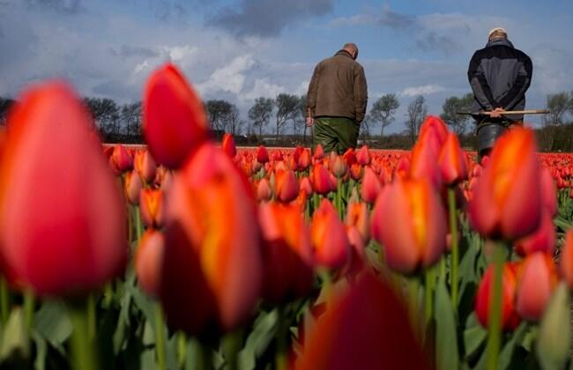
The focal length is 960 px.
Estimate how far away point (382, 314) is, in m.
0.46
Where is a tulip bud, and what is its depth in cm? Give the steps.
Pixel: (509, 189)
Edge pixels: (498, 238), (522, 129)
Size in pixels = √((522 − 498)² + (238 − 129)²) = 112 px
Actual size ≈ 6.6 cm
Depth = focal length × actual size / size in pixels = 960 × 6.6 / 112 = 56.6 cm
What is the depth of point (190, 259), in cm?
49.8
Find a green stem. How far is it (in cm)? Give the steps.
Pixel: (453, 247)
Edge pixels: (451, 187), (455, 312)
Size in pixels = √((455 − 451)² + (312 − 187)²) = 125 px
Actual size ≈ 8.8 cm
Depth = focal length × actual size / size in pixels = 960 × 8.8 / 125 = 67.6 cm
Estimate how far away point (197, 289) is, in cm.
49.9
